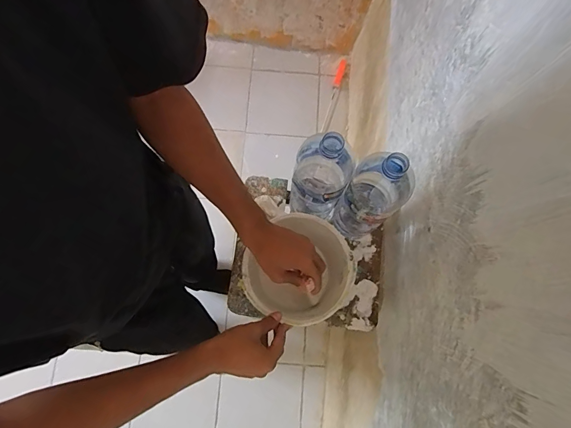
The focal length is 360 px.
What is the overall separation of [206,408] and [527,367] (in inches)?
50.11

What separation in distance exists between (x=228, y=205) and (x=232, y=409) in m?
1.14

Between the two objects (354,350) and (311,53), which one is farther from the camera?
(311,53)

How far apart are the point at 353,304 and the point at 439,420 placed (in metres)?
0.26

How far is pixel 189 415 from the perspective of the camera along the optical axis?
4.417ft

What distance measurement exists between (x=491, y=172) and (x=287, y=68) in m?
1.41

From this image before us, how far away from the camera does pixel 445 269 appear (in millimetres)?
551

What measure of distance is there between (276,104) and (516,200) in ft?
4.50

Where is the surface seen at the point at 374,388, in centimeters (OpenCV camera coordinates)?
(19.5, 38.6, 80.7)

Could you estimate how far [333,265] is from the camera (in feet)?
2.15

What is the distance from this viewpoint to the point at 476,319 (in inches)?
17.97

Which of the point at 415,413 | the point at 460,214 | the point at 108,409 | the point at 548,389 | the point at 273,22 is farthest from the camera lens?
the point at 273,22

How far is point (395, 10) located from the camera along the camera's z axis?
104.1cm

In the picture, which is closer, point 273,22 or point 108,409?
point 108,409

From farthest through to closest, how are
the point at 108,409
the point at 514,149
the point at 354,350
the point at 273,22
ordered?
the point at 273,22 → the point at 354,350 → the point at 514,149 → the point at 108,409

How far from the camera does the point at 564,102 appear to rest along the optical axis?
35.0 cm

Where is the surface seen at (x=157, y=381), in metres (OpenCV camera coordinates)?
(-0.150, 0.195, 0.422)

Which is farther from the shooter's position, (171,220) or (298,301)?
(298,301)

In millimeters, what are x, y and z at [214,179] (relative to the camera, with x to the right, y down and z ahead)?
(-96, -47, 494)

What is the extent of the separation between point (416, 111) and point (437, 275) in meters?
0.38

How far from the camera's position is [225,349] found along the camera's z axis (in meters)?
0.48

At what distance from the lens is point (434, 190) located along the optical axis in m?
0.64

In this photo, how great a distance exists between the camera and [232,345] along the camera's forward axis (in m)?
0.49
